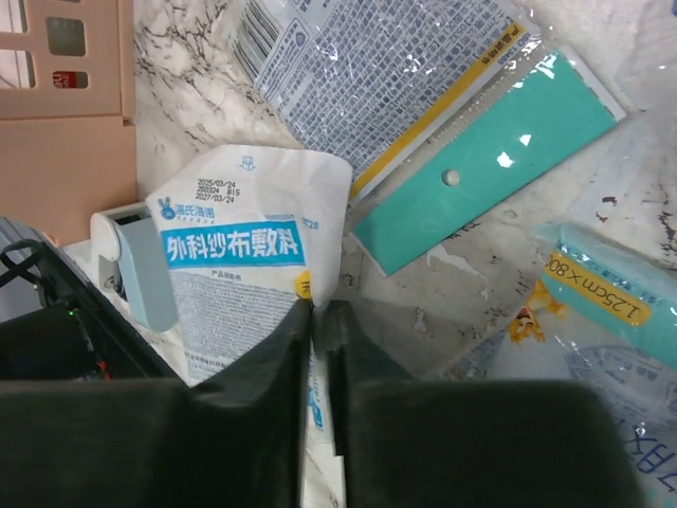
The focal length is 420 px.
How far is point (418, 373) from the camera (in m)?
0.14
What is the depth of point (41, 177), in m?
0.19
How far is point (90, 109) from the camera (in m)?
0.19
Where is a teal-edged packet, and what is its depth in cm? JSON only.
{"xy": [557, 110], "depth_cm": 9.1}
